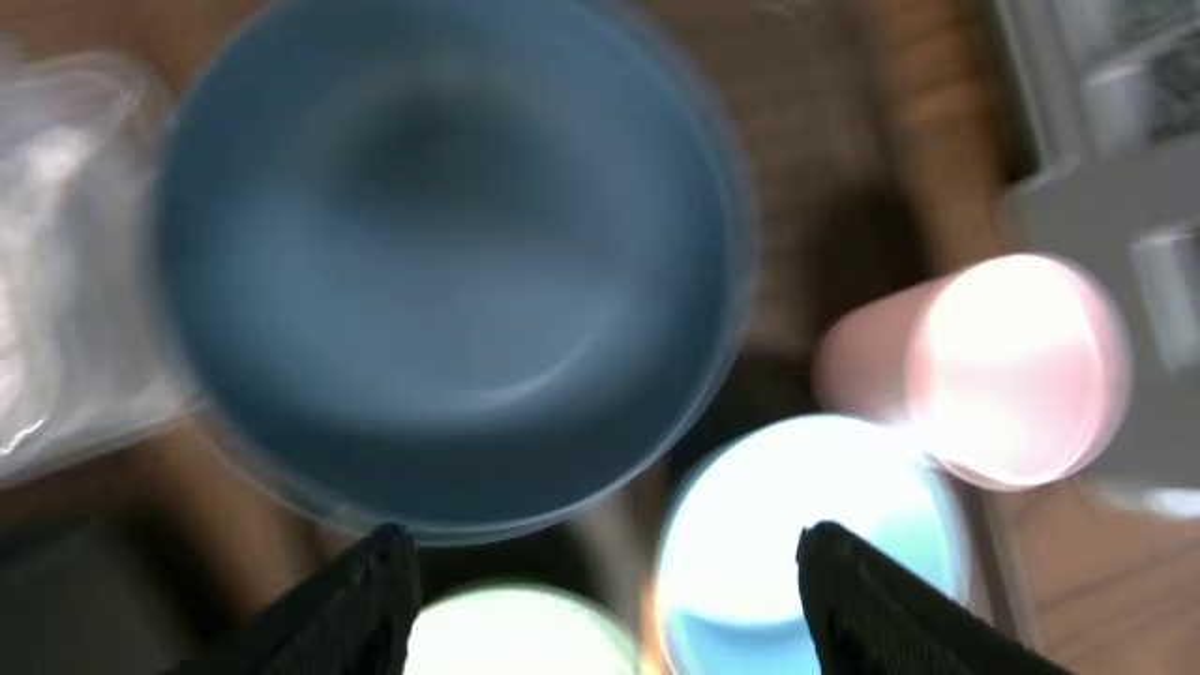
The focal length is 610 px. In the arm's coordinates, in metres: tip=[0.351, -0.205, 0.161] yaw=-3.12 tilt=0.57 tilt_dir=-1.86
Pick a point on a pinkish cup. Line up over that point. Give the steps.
Pinkish cup: pixel (981, 359)
Where the gripper would land: (528, 454)
Offset right in the image ≈ 0.167 m
Offset up in the image ≈ 0.038 m
Image right, in the arm's axes = (cos(yaw), sin(yaw)) = (cos(-3.12), sin(-3.12)) = (-1.000, -0.022)
Image up, in the arm's axes = (-sin(yaw), cos(yaw)) = (0.022, -1.000)
Move = offset right * image right + offset up * image up = 0.167 * (-1.000, -0.022) + 0.038 * (0.022, -1.000) = (-0.166, -0.042) m
New position = tip + move = (0.351, -0.205) + (-0.166, -0.042) = (0.185, -0.247) m
Length of the move = sqrt((-0.166)^2 + (-0.042)^2) = 0.171 m
Lined up already (within 0.02 m)? 0.171 >= 0.02, so no
